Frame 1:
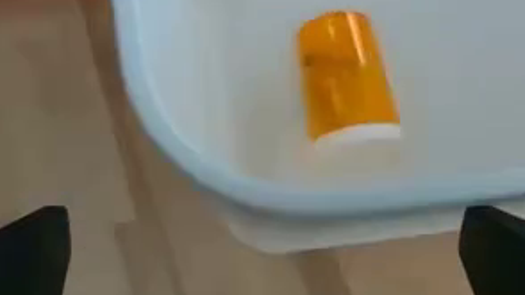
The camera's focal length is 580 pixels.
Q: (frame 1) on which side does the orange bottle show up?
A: right
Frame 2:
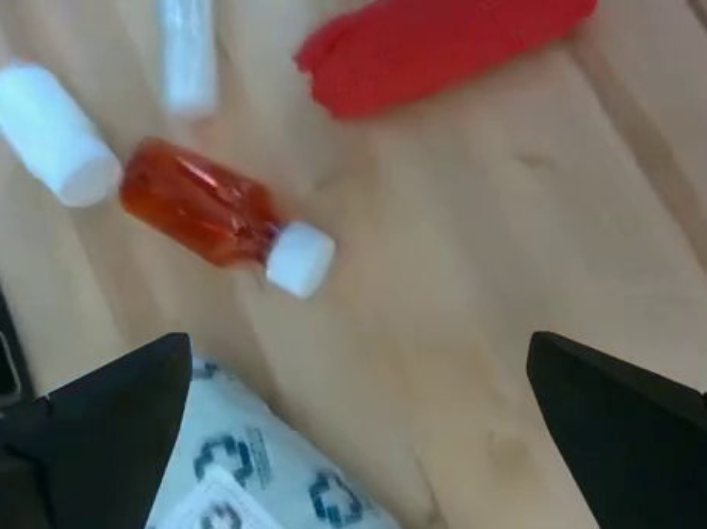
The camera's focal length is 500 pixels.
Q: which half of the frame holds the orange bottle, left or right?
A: left
